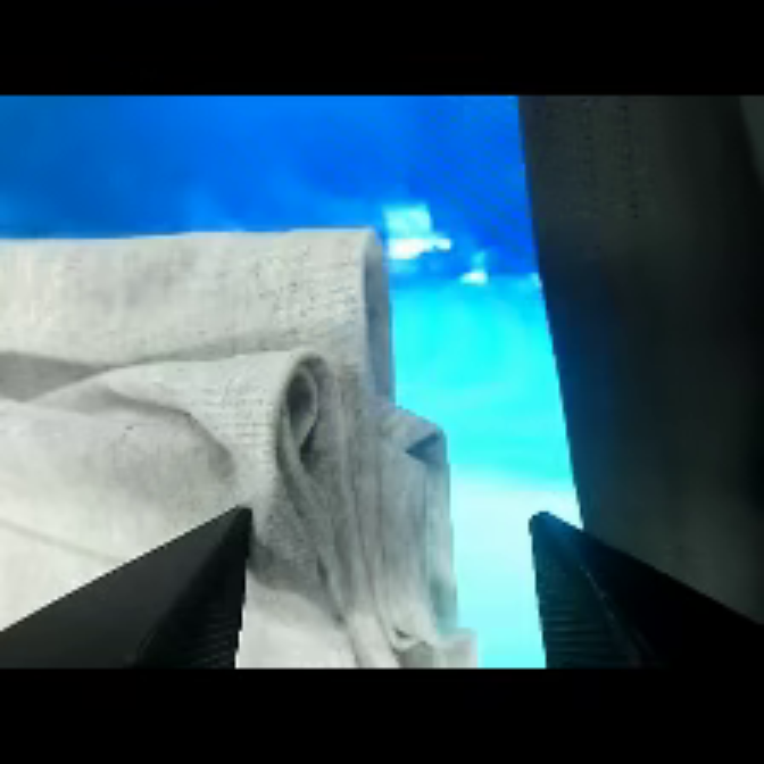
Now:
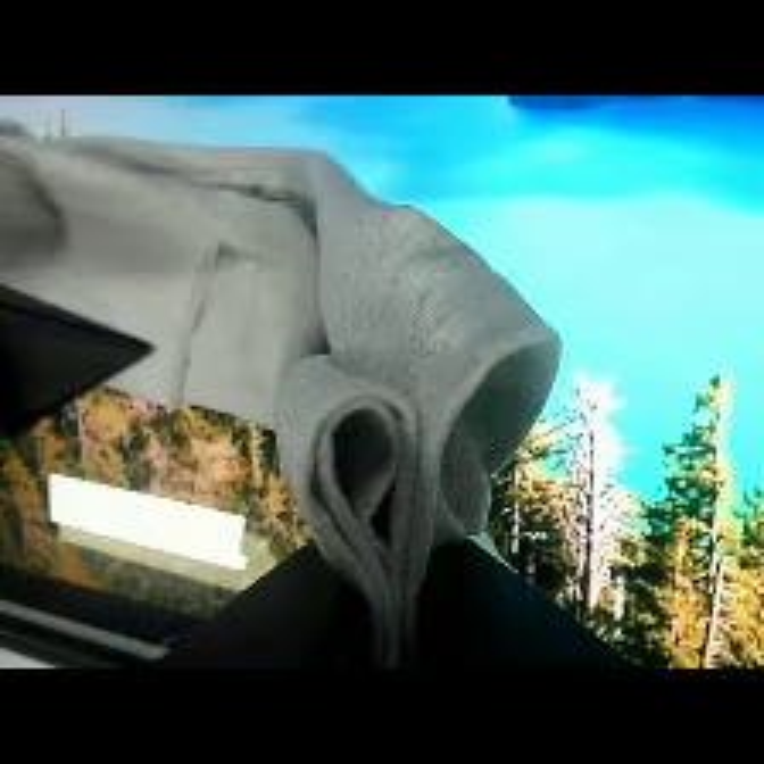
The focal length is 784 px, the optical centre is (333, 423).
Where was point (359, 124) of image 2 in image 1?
out of view
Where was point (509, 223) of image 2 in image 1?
out of view
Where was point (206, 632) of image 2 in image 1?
on the gripper
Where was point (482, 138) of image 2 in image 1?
out of view
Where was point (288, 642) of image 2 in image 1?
on the gripper
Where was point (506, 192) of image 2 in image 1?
out of view
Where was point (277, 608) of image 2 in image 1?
on the gripper
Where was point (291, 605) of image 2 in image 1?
on the gripper
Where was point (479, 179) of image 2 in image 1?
out of view
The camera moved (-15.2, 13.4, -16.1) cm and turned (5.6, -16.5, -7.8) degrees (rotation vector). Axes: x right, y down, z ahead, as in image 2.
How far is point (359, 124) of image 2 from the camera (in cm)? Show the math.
Match in image 1: out of view, so can't triangulate
Depth by eye ≈ 46.2 cm
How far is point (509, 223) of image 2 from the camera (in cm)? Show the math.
Match in image 1: out of view, so can't triangulate
Depth by eye ≈ 42.4 cm
